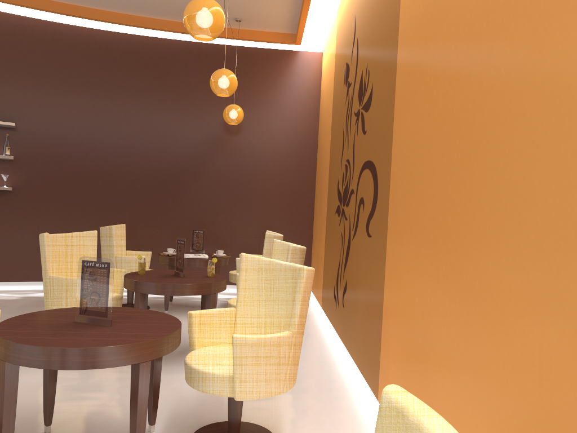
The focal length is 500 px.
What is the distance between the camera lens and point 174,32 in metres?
7.52

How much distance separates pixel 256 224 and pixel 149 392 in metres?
5.03

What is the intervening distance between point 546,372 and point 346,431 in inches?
73.1

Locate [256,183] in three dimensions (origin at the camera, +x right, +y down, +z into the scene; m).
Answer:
(-0.50, -0.51, 7.77)

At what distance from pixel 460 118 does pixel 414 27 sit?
1.01 m

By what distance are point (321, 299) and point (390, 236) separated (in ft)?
11.1

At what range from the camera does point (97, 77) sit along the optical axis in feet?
24.0

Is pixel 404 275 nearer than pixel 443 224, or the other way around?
pixel 443 224

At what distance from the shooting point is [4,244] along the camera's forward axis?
22.7ft

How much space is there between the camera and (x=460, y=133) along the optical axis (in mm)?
2098

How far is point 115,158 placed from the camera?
7.41m

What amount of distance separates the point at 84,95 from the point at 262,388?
613 cm

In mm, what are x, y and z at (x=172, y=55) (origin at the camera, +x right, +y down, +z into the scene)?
(-1762, -2436, 7566)

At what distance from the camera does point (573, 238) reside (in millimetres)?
1304

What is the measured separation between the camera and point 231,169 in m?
7.73

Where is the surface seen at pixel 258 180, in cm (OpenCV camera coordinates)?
(-47, -57, 777)

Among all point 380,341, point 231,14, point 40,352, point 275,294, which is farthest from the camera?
point 231,14

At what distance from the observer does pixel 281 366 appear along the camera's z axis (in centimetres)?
255

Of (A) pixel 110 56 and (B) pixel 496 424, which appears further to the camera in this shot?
(A) pixel 110 56

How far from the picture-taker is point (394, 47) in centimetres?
330

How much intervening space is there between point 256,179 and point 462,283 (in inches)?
234

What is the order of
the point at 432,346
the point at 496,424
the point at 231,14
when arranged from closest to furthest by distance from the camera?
the point at 496,424, the point at 432,346, the point at 231,14

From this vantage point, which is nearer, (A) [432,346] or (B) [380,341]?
(A) [432,346]
